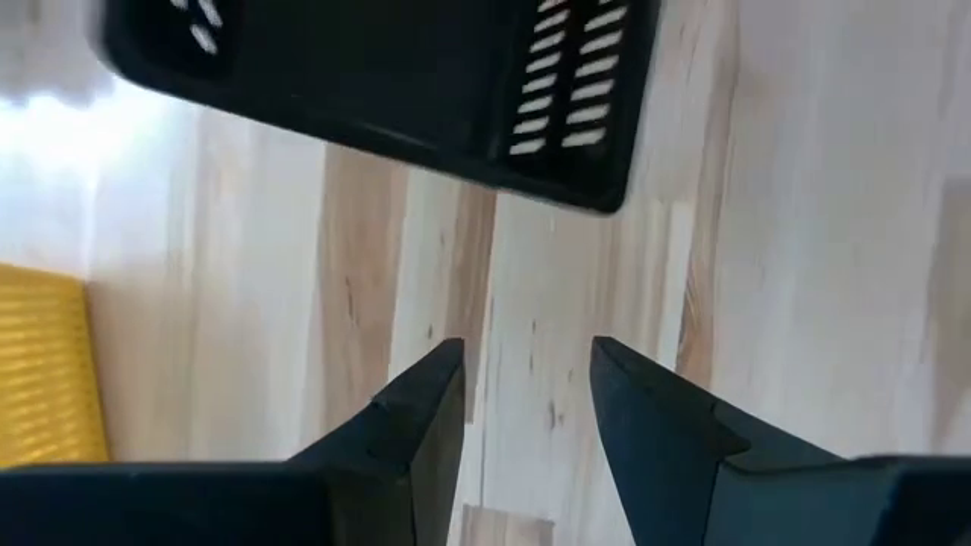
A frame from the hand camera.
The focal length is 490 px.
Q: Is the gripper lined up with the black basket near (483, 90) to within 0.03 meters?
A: no
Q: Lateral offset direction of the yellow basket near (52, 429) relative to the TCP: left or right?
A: left
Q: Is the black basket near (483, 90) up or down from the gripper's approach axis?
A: up
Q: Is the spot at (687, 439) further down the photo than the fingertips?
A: yes
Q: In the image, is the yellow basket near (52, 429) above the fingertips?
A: no
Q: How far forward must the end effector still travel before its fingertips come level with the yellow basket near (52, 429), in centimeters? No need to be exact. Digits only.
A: 9
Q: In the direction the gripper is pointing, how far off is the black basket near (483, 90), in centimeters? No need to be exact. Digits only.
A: 14
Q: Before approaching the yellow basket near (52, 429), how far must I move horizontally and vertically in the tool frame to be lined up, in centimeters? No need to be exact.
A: left 22 and down 9
